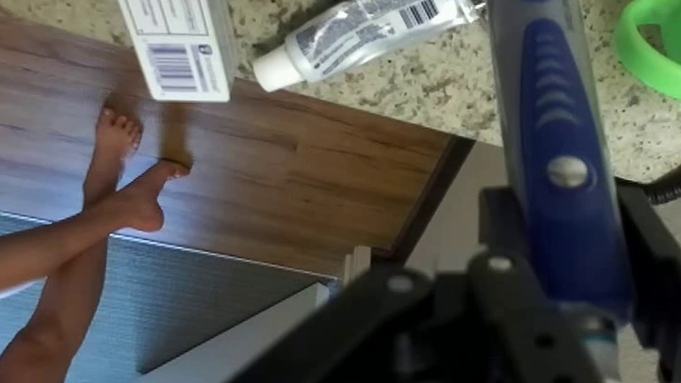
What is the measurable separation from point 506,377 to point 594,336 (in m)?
0.047

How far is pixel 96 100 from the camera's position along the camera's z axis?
5.407 ft

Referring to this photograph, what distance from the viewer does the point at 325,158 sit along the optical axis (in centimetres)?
171.9

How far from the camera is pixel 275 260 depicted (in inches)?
82.25

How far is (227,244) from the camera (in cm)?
203.6

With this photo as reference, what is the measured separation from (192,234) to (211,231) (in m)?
0.060

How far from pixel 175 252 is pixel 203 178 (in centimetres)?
35.8

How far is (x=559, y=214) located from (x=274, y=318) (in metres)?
2.135

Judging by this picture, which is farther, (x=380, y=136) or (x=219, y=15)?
(x=380, y=136)

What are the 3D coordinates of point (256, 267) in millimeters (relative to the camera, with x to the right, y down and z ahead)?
(-243, 225, 2122)

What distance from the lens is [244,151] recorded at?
5.672ft

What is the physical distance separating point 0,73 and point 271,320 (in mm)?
1059

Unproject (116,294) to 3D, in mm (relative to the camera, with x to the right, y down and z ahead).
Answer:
(-683, 315, 2276)

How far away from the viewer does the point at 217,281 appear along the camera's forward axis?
7.222 ft

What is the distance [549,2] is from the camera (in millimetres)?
183

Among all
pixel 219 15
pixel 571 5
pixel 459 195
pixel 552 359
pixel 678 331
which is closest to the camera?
pixel 552 359

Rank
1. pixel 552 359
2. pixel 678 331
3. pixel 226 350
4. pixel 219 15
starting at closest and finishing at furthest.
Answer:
pixel 552 359
pixel 678 331
pixel 219 15
pixel 226 350

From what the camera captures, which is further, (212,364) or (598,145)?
(212,364)

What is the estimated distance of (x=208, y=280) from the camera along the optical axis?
7.199 feet

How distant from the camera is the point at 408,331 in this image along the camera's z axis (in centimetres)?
11.5

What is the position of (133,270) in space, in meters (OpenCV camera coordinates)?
(-0.604, 0.232, 2.168)

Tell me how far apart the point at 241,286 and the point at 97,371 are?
826 mm

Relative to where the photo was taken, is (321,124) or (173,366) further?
(173,366)
